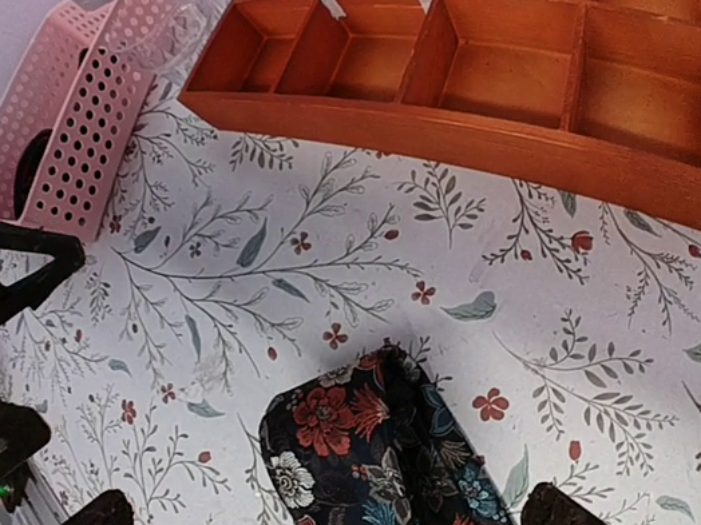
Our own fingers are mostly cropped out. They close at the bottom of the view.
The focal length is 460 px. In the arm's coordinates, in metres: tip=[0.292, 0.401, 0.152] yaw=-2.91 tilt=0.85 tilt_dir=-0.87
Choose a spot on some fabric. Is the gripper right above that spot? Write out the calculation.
Fabric: at (377, 473)
Spot straight below the gripper: (450, 457)
Error right in the picture ≈ -0.019 m
Error up in the picture ≈ -0.001 m
Picture right, in the arm's axes = (cos(yaw), sin(yaw)) = (cos(-2.91), sin(-2.91)) = (-0.973, -0.230)
Picture up, in the arm's axes = (-sin(yaw), cos(yaw)) = (0.230, -0.973)
Move = error right * picture right + error up * picture up = -0.019 * (-0.973, -0.230) + (-0.001) * (0.230, -0.973) = (0.018, 0.005) m
Target = tip + move = (0.292, 0.401) + (0.018, 0.005) = (0.310, 0.406) m
Length of the move = sqrt(0.018^2 + 0.005^2) = 0.019 m
Lined up (within 0.02 m)? 0.019 < 0.02, so yes
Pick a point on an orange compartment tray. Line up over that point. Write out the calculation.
Orange compartment tray: at (650, 118)
Spot straight below the gripper: (450, 457)
Error right in the picture ≈ 0.136 m
Error up in the picture ≈ 0.162 m
Picture right, in the arm's axes = (cos(yaw), sin(yaw)) = (cos(-2.91), sin(-2.91)) = (-0.973, -0.230)
Picture up, in the arm's axes = (-sin(yaw), cos(yaw)) = (0.230, -0.973)
Move = error right * picture right + error up * picture up = 0.136 * (-0.973, -0.230) + 0.162 * (0.230, -0.973) = (-0.095, -0.189) m
Target = tip + move = (0.292, 0.401) + (-0.095, -0.189) = (0.197, 0.212) m
Length of the move = sqrt((-0.095)^2 + (-0.189)^2) = 0.212 m
Lined up before the move (within 0.02 m)? 0.212 >= 0.02, so no
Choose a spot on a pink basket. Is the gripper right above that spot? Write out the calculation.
Pink basket: at (88, 102)
Spot straight below the gripper: (450, 457)
Error right in the picture ≈ -0.257 m
Error up in the picture ≈ 0.276 m
Picture right, in the arm's axes = (cos(yaw), sin(yaw)) = (cos(-2.91), sin(-2.91)) = (-0.973, -0.230)
Picture up, in the arm's axes = (-sin(yaw), cos(yaw)) = (0.230, -0.973)
Move = error right * picture right + error up * picture up = -0.257 * (-0.973, -0.230) + 0.276 * (0.230, -0.973) = (0.314, -0.209) m
Target = tip + move = (0.292, 0.401) + (0.314, -0.209) = (0.606, 0.192) m
Length of the move = sqrt(0.314^2 + (-0.209)^2) = 0.377 m
Lined up (within 0.02 m)? 0.377 >= 0.02, so no
